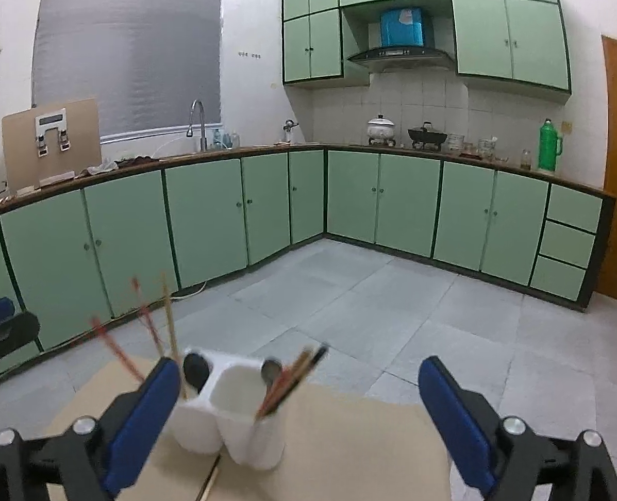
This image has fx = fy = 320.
Prompt: Is the distance from the camera to the white two-compartment holder at (231, 418) greater than the distance to point (184, 214)?
Response: no

Prompt: What is the true 3D distance from the white two-compartment holder at (231, 418) to point (155, 466)? Reply in plain English.
Response: Roughly 0.17 meters.

Prompt: I need to know: is point (345, 166) nearer the camera than point (155, 466) is?
Response: no

Prompt: Of point (423, 259) and point (526, 360), which one is farther from the camera? Reply in plain English.
Response: Point (423, 259) is further.

